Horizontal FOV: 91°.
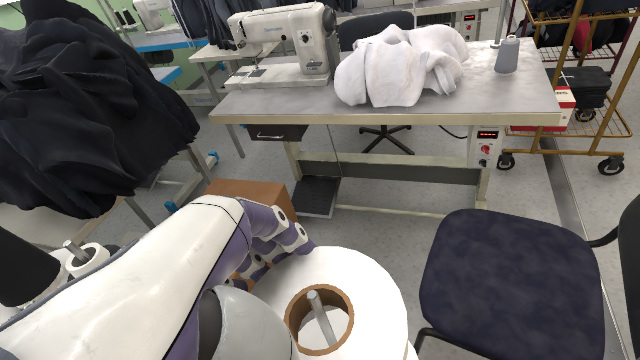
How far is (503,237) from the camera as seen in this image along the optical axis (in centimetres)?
93.6

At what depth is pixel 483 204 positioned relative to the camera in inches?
61.72

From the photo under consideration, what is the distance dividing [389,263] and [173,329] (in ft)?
5.04

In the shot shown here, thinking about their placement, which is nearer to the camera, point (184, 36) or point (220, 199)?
point (220, 199)

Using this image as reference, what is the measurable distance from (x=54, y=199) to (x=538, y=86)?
1.39 m

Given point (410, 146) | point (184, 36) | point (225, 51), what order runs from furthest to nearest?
point (184, 36), point (410, 146), point (225, 51)

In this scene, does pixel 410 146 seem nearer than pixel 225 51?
No

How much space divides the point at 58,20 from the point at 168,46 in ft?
5.83

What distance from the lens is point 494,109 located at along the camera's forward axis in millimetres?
926

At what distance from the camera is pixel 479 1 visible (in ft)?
5.70

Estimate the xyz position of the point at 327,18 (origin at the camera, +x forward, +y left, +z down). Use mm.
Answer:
(1126, -27, -578)

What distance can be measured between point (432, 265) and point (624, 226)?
0.47 meters

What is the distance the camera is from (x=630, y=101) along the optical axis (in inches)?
80.20

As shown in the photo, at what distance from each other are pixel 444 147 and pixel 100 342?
2191 mm

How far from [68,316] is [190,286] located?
27 millimetres

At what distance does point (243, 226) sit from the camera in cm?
12.8

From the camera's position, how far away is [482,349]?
75.1cm

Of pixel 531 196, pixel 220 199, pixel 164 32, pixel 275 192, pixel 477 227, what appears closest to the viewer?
pixel 220 199

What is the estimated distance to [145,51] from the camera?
250.9 centimetres

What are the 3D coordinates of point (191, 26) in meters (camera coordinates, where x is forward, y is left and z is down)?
(2.255, 0.921, -1.100)

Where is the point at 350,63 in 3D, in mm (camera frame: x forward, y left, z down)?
(1033, -100, -383)

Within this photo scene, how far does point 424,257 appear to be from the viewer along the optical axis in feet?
4.94
